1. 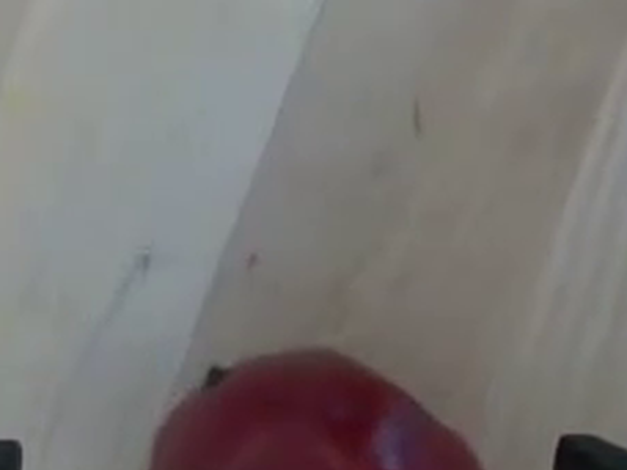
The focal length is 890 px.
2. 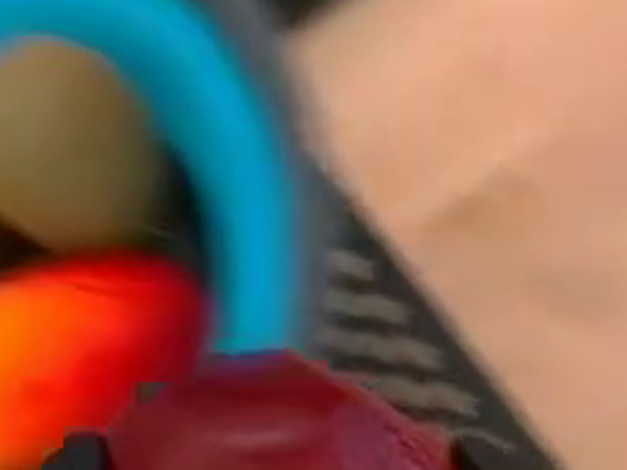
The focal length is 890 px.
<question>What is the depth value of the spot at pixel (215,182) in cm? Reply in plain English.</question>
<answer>Close to 23.0 cm.</answer>
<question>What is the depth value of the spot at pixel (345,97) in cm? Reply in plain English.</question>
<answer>Approximately 43.2 cm.</answer>
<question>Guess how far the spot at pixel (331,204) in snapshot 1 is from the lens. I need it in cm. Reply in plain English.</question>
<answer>The camera is 14.7 cm from the spot at pixel (331,204) in snapshot 1.</answer>
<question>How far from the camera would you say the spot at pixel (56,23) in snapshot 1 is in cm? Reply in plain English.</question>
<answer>I'd estimate 15.0 cm.</answer>
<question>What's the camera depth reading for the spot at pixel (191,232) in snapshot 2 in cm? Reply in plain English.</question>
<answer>About 24.2 cm.</answer>
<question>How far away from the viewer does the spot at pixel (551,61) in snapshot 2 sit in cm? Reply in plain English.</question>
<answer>The camera is 43.1 cm from the spot at pixel (551,61) in snapshot 2.</answer>
